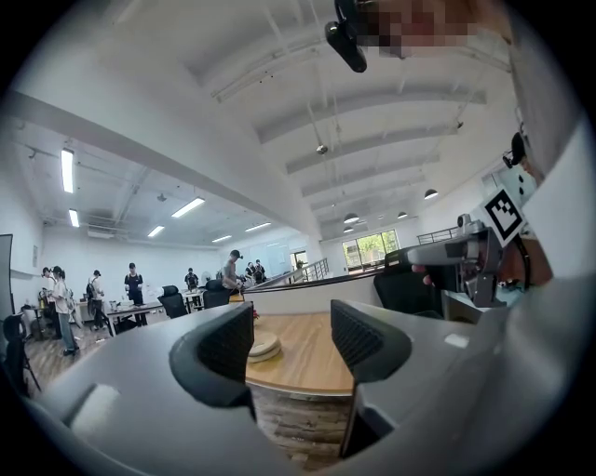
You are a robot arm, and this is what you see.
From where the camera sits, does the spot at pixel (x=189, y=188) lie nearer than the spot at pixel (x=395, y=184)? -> Yes.
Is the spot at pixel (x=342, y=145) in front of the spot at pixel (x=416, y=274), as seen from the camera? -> No.
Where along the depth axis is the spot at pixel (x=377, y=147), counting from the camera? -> About 3.22 m.
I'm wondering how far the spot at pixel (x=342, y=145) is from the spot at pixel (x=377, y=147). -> About 1.02 m.
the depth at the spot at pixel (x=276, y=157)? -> About 3.32 m.
